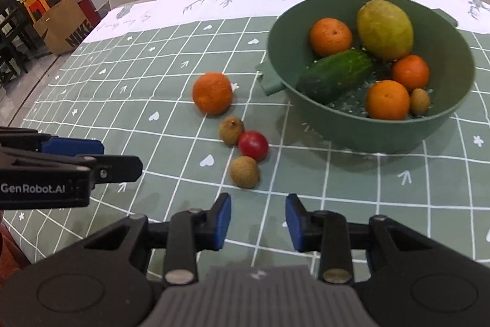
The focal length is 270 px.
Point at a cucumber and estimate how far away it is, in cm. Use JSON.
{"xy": [334, 74], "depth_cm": 19.9}
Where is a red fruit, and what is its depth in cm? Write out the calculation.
Position in the image: (253, 145)
Edges: (239, 138), (268, 151)
Size in the image = sqrt((268 - 239)^2 + (151 - 138)^2) = 32 px
True size ≈ 2.9 cm
Distance = focal length * true size / size in the image = 270 * 2.9 / 32 = 24.5 cm
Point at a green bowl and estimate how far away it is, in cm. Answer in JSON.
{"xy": [370, 135], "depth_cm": 17.9}
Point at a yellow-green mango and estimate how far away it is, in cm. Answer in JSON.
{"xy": [384, 29], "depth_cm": 23.0}
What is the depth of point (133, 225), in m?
0.082
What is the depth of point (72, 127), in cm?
35.9
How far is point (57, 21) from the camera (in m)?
1.358
